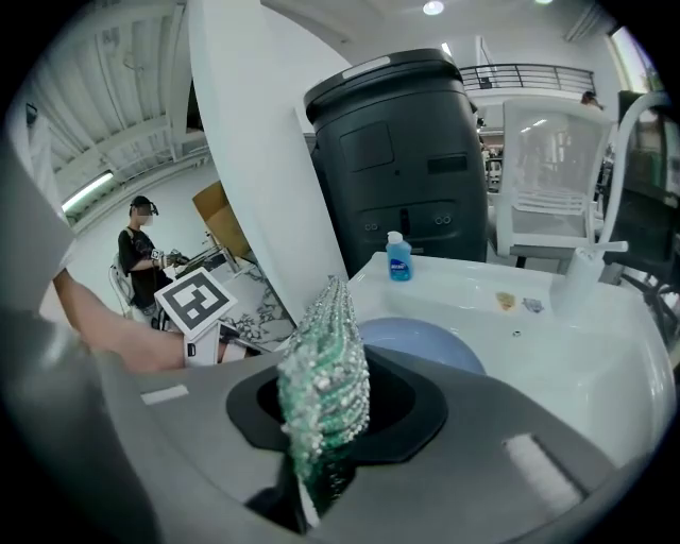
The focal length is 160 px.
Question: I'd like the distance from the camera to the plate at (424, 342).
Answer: About 22.2 cm

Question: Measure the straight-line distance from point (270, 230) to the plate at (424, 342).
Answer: About 42.9 cm

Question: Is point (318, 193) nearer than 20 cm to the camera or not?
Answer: No

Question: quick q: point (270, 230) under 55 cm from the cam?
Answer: Yes

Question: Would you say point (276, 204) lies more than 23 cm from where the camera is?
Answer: Yes

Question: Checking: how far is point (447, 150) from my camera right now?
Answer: About 33.1 cm

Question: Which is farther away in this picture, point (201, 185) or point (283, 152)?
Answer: Point (201, 185)

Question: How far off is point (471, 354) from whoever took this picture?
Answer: About 17.9 cm

